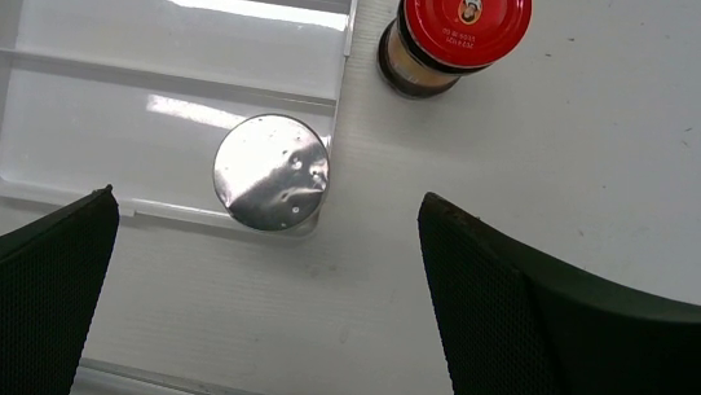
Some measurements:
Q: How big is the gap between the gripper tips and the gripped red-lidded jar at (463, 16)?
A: 17.4 centimeters
